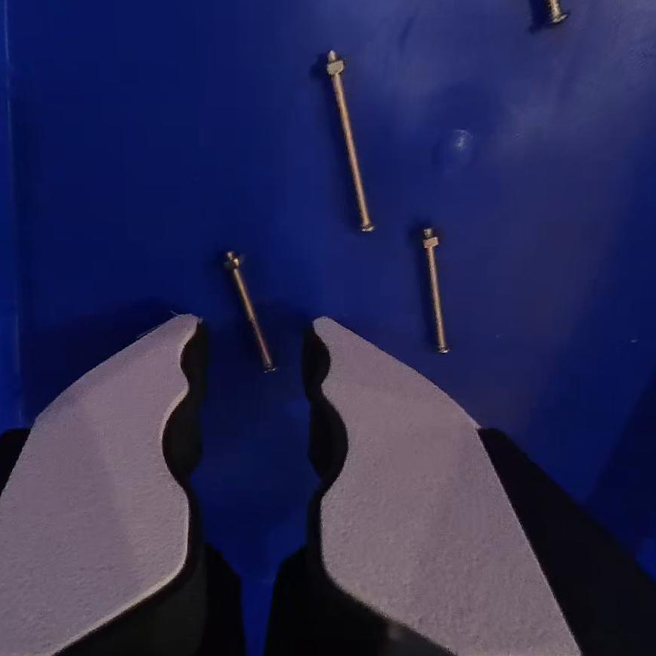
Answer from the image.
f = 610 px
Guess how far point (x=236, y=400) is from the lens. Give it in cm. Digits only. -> 15.3
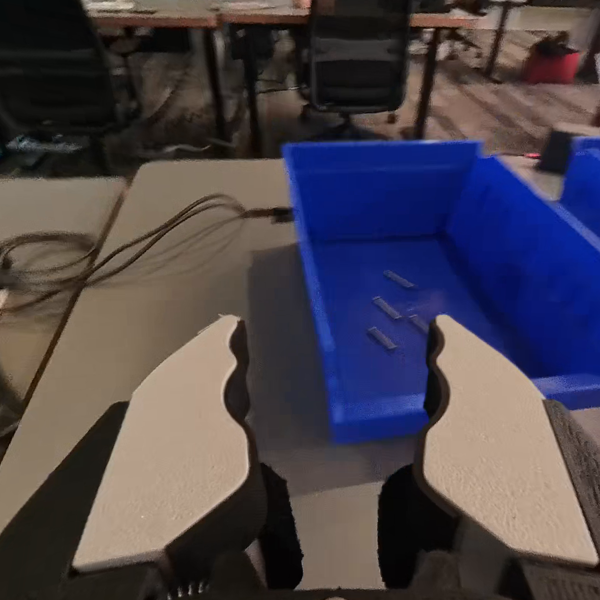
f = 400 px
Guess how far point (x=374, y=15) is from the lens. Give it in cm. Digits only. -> 189.6
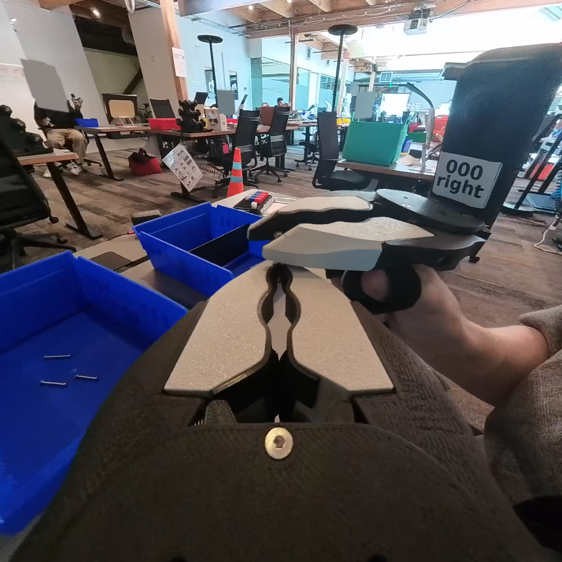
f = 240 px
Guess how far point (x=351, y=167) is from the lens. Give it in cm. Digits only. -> 184.8
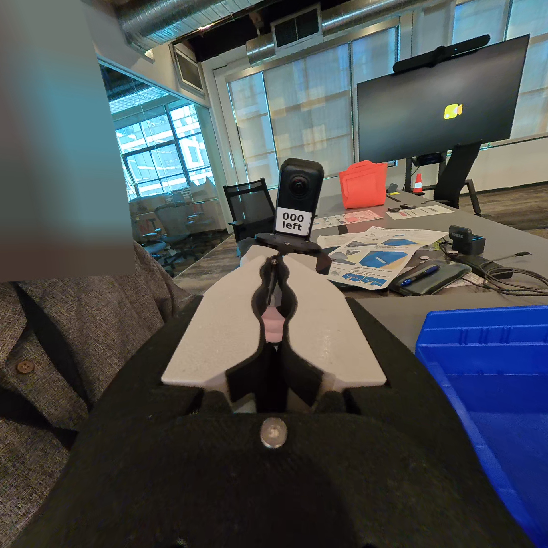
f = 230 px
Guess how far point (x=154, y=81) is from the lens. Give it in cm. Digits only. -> 294.6
